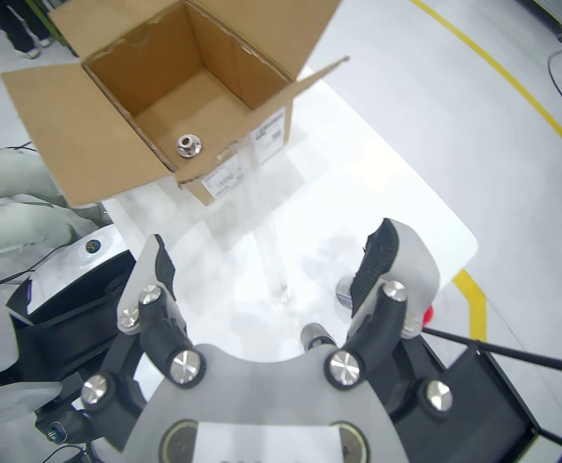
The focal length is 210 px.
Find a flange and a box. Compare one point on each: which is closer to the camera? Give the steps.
Flange: pixel (189, 146), depth ~ 45.0 cm
Box: pixel (88, 132), depth ~ 27.6 cm
Compare the depths: 27.6 < 45.0
Closer: box
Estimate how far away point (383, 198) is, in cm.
44.6
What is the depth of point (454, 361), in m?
0.542
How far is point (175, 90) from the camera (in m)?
0.498
